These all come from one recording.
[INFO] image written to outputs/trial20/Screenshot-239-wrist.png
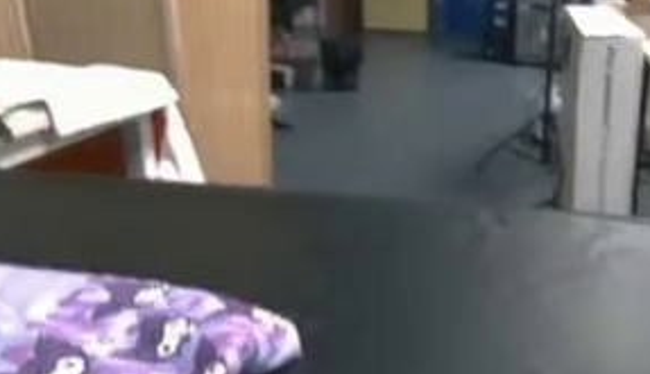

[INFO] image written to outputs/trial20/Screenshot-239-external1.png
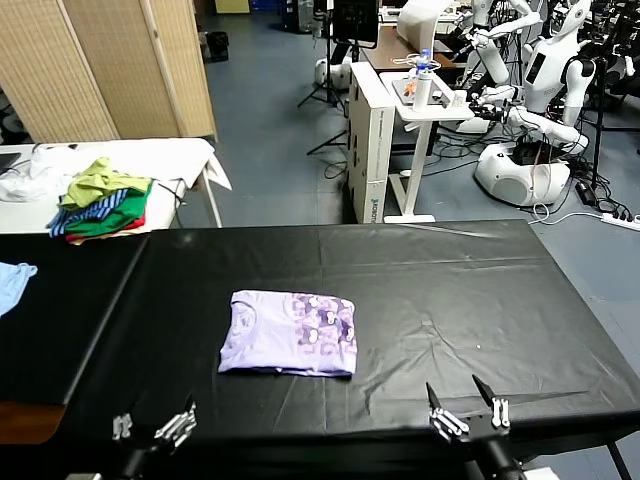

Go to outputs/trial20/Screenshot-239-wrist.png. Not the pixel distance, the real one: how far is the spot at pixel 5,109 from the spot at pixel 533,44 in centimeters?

562 cm.

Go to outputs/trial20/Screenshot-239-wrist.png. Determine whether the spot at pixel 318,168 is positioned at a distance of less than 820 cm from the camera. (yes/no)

Yes.

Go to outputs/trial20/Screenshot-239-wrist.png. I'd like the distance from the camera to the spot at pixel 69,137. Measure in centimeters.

122 cm.

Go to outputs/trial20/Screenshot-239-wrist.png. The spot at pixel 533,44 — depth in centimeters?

620 cm.

